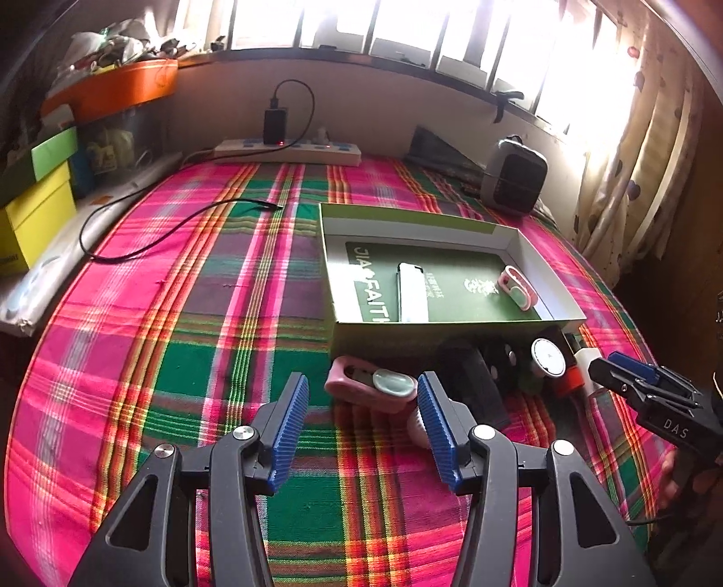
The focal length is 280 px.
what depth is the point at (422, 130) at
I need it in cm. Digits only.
48.6
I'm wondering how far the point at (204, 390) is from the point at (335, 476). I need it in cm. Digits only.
8.9
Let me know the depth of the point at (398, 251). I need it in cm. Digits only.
26.8
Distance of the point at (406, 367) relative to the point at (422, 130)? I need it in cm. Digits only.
52.0
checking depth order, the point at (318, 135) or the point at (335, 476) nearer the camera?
point at (335, 476)
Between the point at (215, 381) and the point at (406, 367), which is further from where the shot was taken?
point at (406, 367)
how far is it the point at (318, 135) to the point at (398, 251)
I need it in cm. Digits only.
32.2
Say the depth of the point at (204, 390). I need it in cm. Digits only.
14.0
